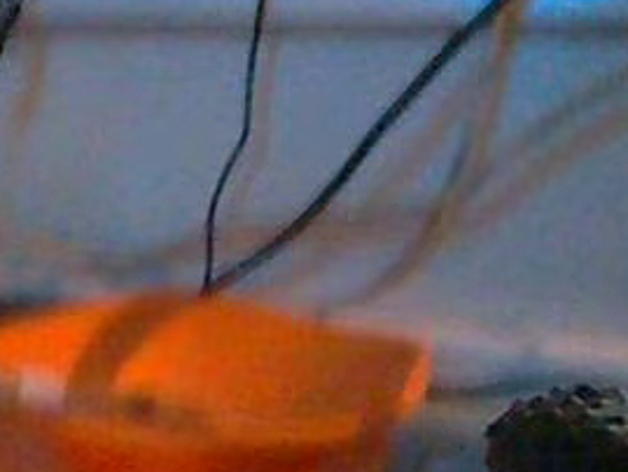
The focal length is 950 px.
How far away does point (150, 279) sit from the point where this was shot?
Answer: The depth is 57.5 cm.
Estimate how far from the lens point (339, 29) is.
Answer: Somewhere near 52.6 cm.
Estimate how far from the lens point (598, 106) is.
Answer: Roughly 49.9 cm from the viewpoint.
What's the length of the vector from point (26, 309) to point (484, 120)?
Answer: That's roughly 28.4 cm.
Less than 30 cm between the lens and point (484, 120)? Yes or no?
Answer: no
I'd like to know the distance between point (598, 106) and point (626, 368).
Answer: About 13.5 cm, straight-line.
Which is closer to where the photo was taken from, point (211, 396) or point (26, 309)?
Answer: Point (211, 396) is nearer the lens.
